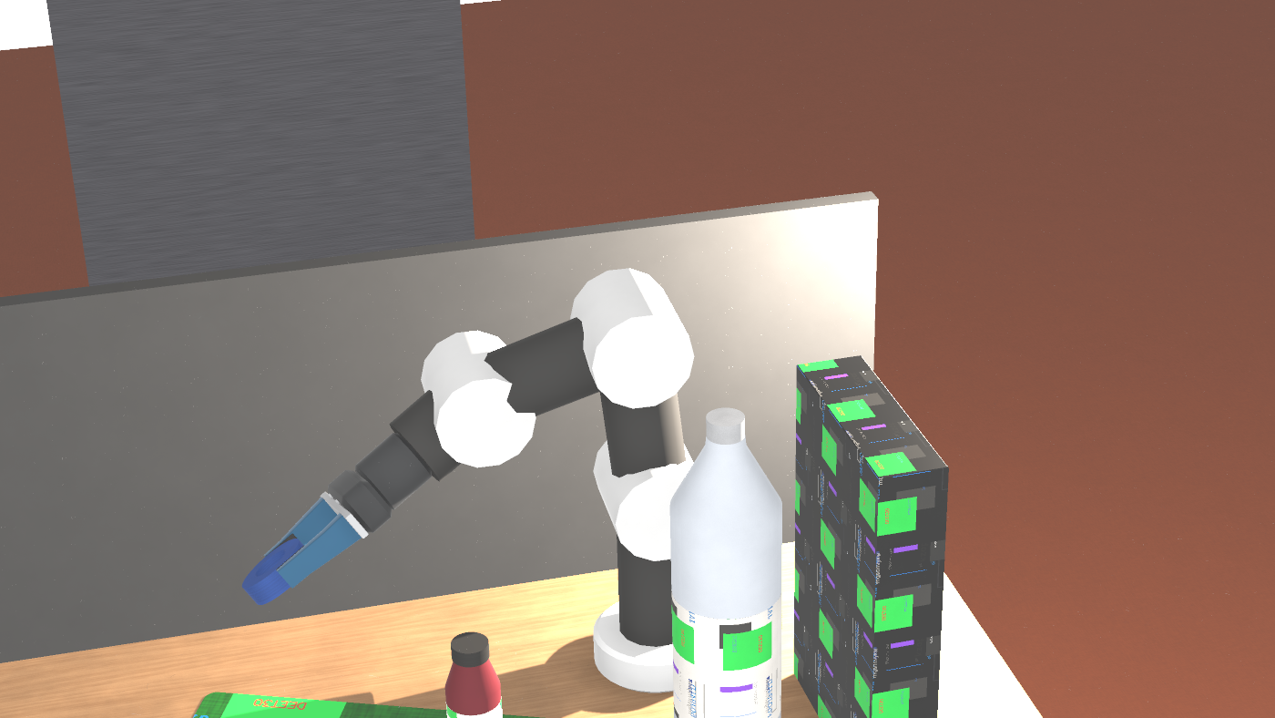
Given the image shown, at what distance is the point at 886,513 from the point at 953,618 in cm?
38.9

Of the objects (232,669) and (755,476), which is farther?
(232,669)

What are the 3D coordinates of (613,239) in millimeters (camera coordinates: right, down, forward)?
(-23, -113, 2135)

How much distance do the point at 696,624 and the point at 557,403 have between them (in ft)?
0.726

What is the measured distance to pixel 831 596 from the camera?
1.824m

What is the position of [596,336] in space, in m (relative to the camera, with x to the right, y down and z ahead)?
(-0.032, -0.018, 1.795)

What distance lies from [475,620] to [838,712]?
1.227 ft

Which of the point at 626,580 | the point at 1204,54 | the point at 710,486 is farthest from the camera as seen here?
the point at 1204,54

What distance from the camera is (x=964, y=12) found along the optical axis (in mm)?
6027

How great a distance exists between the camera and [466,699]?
5.846 feet

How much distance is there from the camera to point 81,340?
2.052m

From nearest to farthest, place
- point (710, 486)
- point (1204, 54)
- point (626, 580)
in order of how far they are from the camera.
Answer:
point (710, 486), point (626, 580), point (1204, 54)

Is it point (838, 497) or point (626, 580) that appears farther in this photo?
point (626, 580)

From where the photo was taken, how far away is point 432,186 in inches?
167.01

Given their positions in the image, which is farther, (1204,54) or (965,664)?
(1204,54)

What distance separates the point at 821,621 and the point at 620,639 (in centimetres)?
19.3

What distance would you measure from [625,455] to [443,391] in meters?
0.159

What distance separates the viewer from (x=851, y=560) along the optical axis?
5.767ft

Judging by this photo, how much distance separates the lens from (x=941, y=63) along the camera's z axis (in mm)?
5685

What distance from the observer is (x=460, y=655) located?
177.2cm

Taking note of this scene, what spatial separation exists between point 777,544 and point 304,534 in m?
0.415

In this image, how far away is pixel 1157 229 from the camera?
15.631ft

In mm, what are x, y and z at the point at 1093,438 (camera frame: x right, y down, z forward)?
(803, 140, 3983)
